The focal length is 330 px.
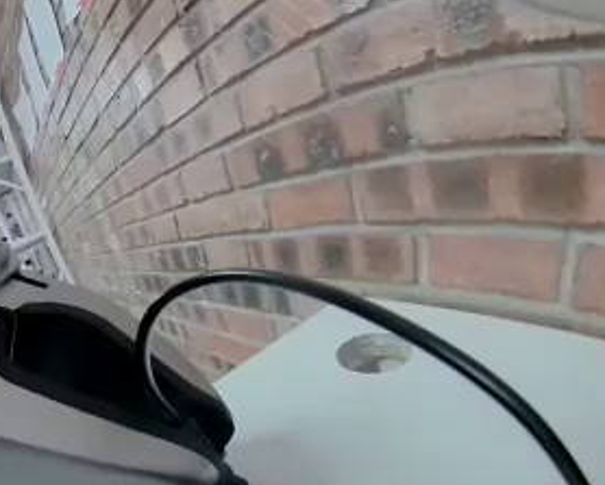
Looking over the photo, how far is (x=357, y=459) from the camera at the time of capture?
0.145m

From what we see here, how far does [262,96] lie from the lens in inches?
14.44

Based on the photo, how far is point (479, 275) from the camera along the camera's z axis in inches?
10.62

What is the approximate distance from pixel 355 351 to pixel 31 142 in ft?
5.044

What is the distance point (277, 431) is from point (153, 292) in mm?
704

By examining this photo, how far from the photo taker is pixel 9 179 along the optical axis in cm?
137.4

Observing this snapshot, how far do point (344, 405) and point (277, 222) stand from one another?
0.261 meters

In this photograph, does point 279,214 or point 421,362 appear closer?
point 421,362

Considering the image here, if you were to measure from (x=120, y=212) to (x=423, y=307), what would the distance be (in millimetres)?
709

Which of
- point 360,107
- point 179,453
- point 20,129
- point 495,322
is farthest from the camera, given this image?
point 20,129

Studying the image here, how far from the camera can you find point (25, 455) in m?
0.049

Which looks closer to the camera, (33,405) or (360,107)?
(33,405)

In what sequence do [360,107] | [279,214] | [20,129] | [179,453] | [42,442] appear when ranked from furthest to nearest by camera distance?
[20,129] > [279,214] > [360,107] > [179,453] > [42,442]

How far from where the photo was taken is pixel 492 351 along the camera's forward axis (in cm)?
21.8

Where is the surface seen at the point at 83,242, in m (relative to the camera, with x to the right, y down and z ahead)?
(-0.805, -0.047, 1.096)

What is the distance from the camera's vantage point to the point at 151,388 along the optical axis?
0.100m

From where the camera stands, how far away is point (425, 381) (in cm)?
20.0

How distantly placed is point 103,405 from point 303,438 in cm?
13.0

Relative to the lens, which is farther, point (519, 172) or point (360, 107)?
point (360, 107)

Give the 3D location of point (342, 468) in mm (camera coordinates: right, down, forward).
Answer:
(25, 112, 140)

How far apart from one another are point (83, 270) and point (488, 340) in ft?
4.967

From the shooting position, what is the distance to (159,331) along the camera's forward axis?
84.3cm

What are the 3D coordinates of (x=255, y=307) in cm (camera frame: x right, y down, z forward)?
(-7.1, 9.8, 49.6)
